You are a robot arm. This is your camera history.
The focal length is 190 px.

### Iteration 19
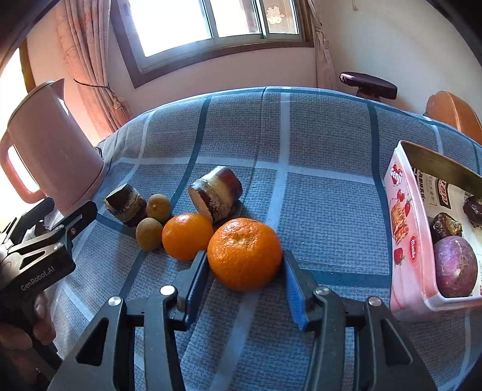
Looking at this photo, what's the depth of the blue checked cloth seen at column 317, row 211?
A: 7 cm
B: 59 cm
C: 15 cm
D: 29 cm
C: 15 cm
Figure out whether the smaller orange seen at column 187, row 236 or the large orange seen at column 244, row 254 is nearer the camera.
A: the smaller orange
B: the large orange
B: the large orange
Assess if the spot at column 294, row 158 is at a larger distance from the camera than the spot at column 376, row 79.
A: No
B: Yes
A: No
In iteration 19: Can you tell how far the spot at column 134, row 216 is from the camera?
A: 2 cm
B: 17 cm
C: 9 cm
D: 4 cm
B: 17 cm

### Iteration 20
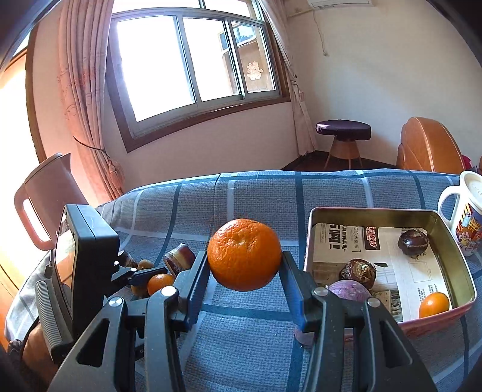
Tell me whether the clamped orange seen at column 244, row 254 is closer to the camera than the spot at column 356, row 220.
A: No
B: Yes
B: Yes
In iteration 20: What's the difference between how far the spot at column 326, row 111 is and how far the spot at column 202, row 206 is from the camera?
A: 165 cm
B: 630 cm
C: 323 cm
A: 165 cm
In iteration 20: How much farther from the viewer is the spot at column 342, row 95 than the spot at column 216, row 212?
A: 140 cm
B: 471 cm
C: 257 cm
A: 140 cm
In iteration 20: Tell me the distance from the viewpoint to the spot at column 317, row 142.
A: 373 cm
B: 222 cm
B: 222 cm
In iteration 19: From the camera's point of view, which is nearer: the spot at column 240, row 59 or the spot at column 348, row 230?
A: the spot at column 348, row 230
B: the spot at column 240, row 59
A: the spot at column 348, row 230
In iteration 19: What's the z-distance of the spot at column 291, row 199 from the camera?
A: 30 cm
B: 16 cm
B: 16 cm
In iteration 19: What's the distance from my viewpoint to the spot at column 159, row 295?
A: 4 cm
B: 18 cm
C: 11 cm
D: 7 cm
D: 7 cm
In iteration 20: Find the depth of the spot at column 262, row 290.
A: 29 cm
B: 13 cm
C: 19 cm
C: 19 cm
